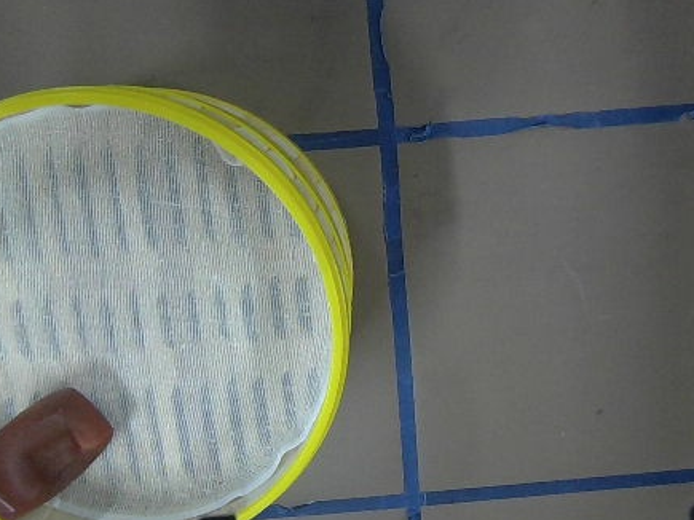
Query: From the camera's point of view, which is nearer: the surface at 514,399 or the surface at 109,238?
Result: surface at 109,238
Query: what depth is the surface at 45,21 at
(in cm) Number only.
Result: 42.3
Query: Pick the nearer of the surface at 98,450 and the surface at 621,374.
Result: surface at 98,450
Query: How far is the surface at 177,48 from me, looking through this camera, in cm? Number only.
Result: 42.3
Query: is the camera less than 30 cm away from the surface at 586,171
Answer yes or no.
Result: no
